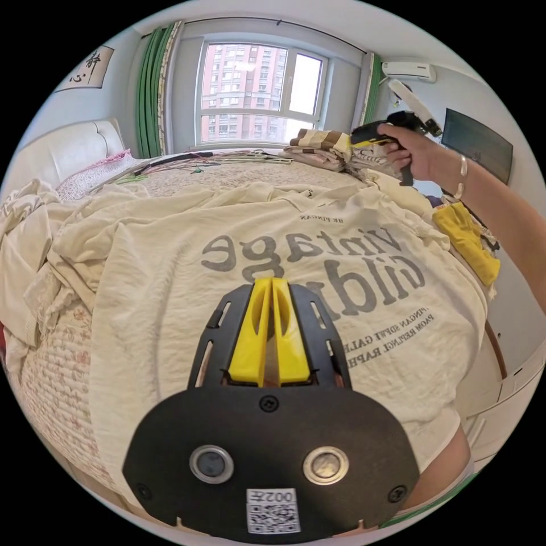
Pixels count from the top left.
Which is farther from the spot the photo was taken from, point (245, 348) or point (408, 275)?
A: point (245, 348) B: point (408, 275)
B
Which is farther from the spot the photo was taken from, point (412, 259) or point (307, 348)?
A: point (412, 259) B: point (307, 348)
A
Which is farther from the spot the photo was taken from, point (326, 337) or point (352, 335)?
A: point (352, 335) B: point (326, 337)
A
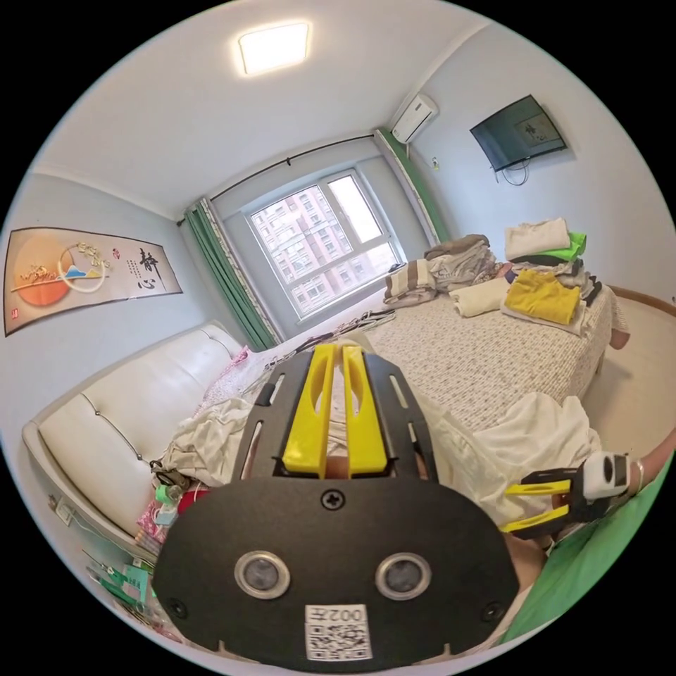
Which is farther from the spot the photo was taken from, point (448, 401) or point (475, 198)?
A: point (475, 198) B: point (448, 401)
A
Which is farther from the spot the photo was taken from, point (224, 377) or point (434, 293)?
A: point (224, 377) B: point (434, 293)
A
Which is farther from the spot the photo was taken from, point (214, 439) or point (254, 248)?
A: point (254, 248) B: point (214, 439)
A
